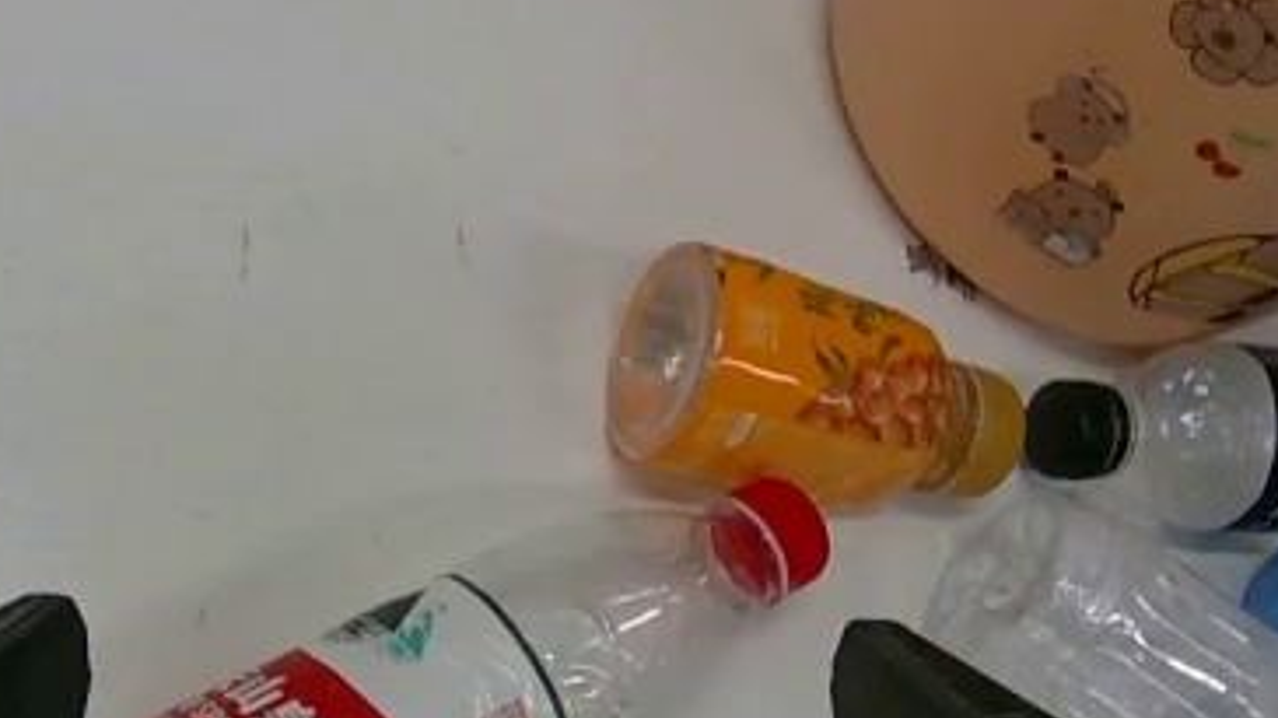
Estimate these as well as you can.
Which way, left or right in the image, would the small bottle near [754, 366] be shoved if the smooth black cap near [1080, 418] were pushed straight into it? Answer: left
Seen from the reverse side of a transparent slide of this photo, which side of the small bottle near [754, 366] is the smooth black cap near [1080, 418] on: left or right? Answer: left
